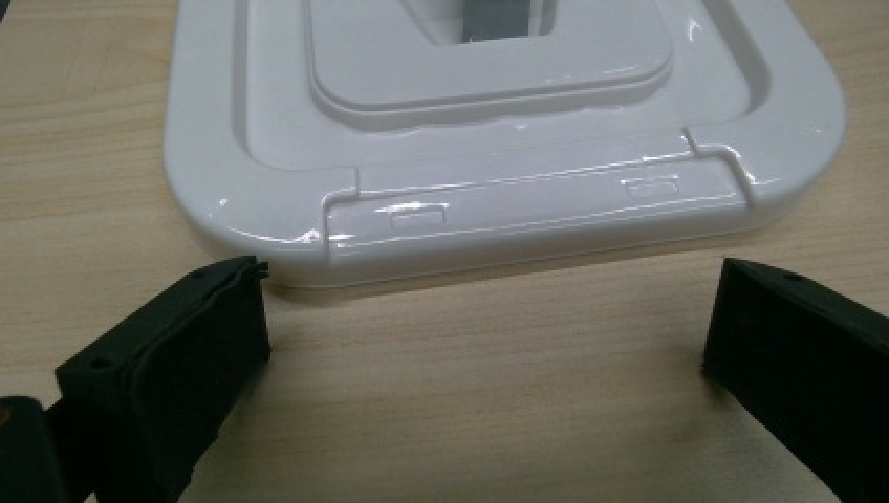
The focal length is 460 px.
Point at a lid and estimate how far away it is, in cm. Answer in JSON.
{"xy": [502, 135], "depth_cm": 11.7}
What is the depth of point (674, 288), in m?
0.11
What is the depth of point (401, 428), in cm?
9.4
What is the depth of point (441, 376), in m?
0.10
